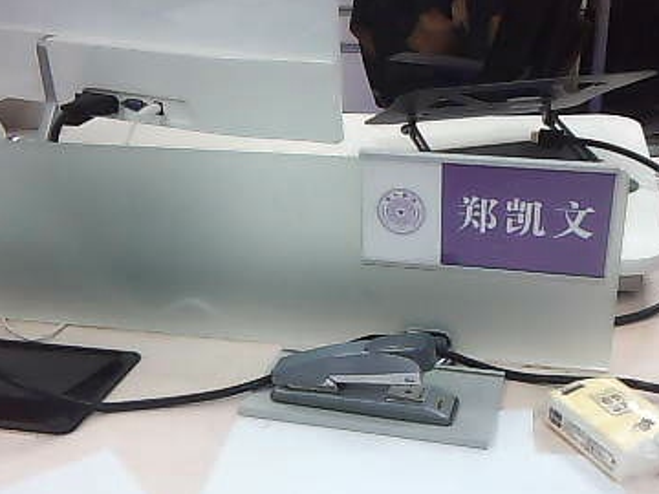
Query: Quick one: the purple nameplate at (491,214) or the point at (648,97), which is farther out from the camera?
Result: point at (648,97)
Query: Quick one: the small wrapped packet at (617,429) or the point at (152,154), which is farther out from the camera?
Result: point at (152,154)
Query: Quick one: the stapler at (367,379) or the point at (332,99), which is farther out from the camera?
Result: point at (332,99)
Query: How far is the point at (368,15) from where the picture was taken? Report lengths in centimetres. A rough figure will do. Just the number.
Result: 309
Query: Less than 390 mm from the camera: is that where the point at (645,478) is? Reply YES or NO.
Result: NO.
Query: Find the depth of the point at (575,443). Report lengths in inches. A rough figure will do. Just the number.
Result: 21
